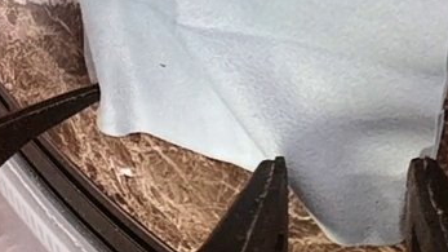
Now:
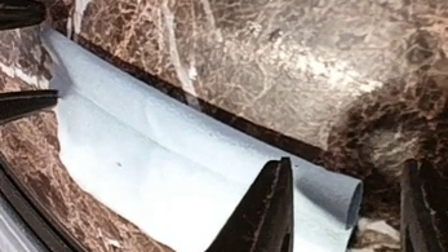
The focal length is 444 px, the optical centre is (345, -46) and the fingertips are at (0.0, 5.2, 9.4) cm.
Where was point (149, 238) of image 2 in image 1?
[162, 154]
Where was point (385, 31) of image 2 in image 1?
out of view
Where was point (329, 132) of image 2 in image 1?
out of view
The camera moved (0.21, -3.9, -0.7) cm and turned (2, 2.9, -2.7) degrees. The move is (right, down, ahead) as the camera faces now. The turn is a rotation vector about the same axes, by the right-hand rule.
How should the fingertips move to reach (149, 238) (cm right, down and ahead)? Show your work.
In image 1: (162, 154)
Lens distortion: too large to triangulate
Estimated depth ≈ 13.8 cm
Right of the camera ≈ -7.7 cm
Down from the camera ≈ 11.2 cm
From the fingertips = (right, down, depth) - fingertips = (-7.7, 11.2, 13.8) - (0.0, 5.2, 9.4) = (-7.7, 6.0, 4.4) cm
Between the fingers? no
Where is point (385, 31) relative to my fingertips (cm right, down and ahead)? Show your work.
In image 1: out of view, so can't triangulate
Estimated depth ≈ 9.8 cm
Right of the camera = (x - centre x) * depth / focal length = (385 - 345) * 9.8 / 444 = 0.9 cm
Down from the camera = (y - centre y) * depth / focal length = (31 - (-46)) * 9.8 / 444 = 1.7 cm
From the fingertips = (right, down, depth) - fingertips = (0.9, 1.7, 9.8) - (0.0, 5.2, 9.4) = (0.9, -3.5, 0.4) cm
Between the fingers? no
